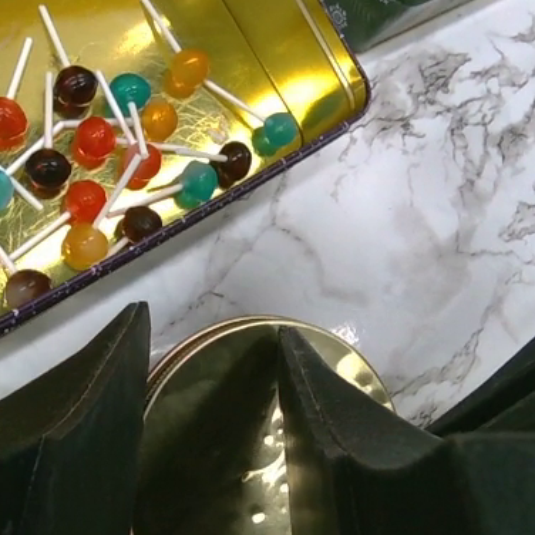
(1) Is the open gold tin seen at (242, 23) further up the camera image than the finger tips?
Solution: Yes.
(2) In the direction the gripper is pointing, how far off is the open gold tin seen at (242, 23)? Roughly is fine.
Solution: 14cm in the pointing direction.
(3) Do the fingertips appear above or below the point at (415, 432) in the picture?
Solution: The fingertips appear above the point at (415, 432) in the picture.
